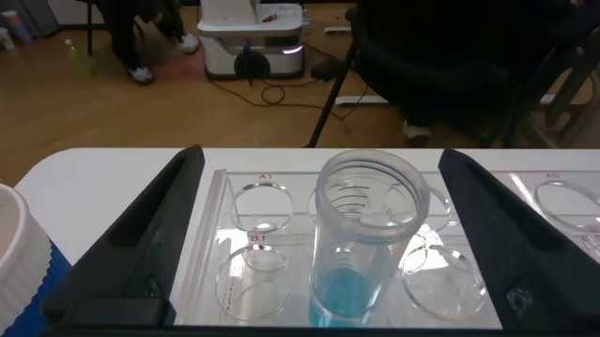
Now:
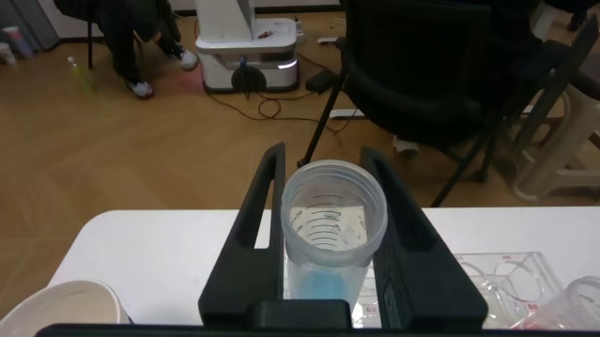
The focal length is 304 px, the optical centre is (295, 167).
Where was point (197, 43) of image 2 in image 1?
[199, 26]
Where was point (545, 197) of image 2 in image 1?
hidden
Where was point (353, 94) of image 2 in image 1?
[363, 71]
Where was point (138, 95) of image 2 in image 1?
[137, 80]
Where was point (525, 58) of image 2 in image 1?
[560, 18]
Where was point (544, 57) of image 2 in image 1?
[582, 18]
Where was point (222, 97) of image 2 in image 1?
[224, 83]
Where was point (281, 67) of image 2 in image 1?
[286, 52]
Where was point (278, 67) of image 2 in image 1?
[283, 52]
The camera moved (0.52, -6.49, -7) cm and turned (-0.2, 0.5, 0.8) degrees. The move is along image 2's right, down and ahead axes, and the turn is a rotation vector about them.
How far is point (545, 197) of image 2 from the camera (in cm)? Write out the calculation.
In image 1: hidden, so can't triangulate
Depth ≈ 122.0 cm
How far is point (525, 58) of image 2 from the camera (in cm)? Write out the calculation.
In image 1: (560, 18)
Lens distortion: small
Corrected for the turn = (560, 18) rotated by (0.2, -0.5, -0.8) degrees = (554, 14)
Disparity in y = 14 − 58 = -44 px
Pixels from centre = 14 − 167 = -153 px
Depth = (focal length × move down − pixels from centre × move ahead) ÷ disparity = (304 × (-6.49) − (-153) × (-7)) ÷ (-44) = (-1972.96 − 1071) ÷ (-44) = -3043.96 ÷ (-44) = 69.2 cm
